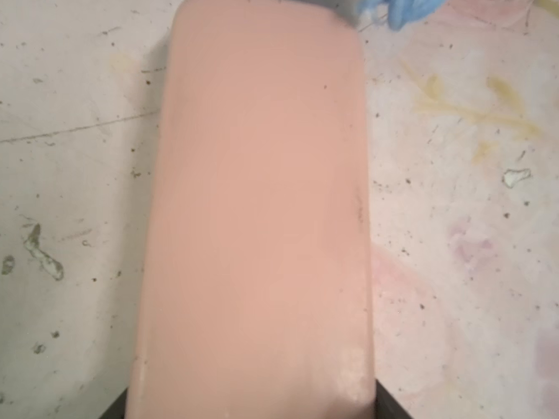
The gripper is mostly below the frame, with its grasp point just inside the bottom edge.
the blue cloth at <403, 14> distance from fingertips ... 16.3 centimeters.
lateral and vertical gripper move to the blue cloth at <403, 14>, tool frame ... Right: 6.8 centimeters and up: 11.5 centimeters.
